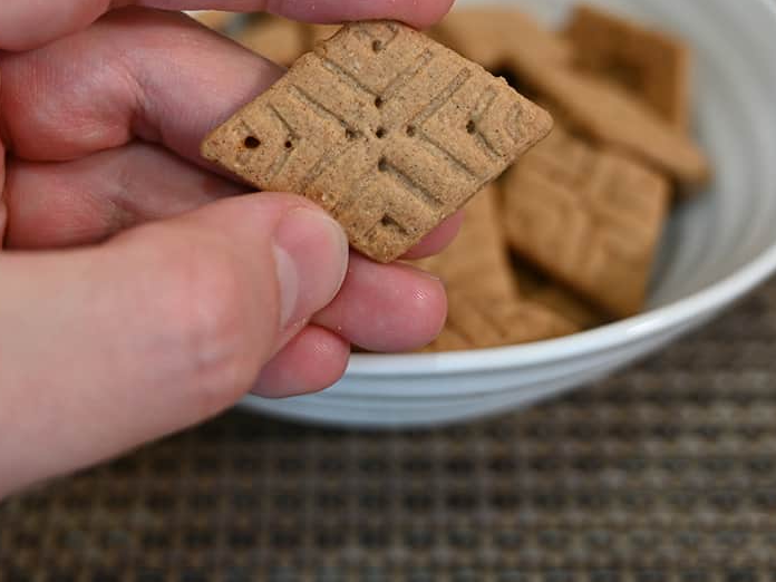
real distance the golden brown biscuit at pixel (380, 133) to the surface at (633, 15)	4.1 inches
distance the surface at (168, 93) to the surface at (333, 165)	1.2 inches
the golden brown biscuit at pixel (380, 133) depth (from camera)	8.1 inches
more distant of the surface at (151, 28) / the surface at (633, 15)	the surface at (633, 15)
sensor-to-surface at (168, 93) distance	8.5 inches
the surface at (333, 165) depth (from camera)	8.0 inches
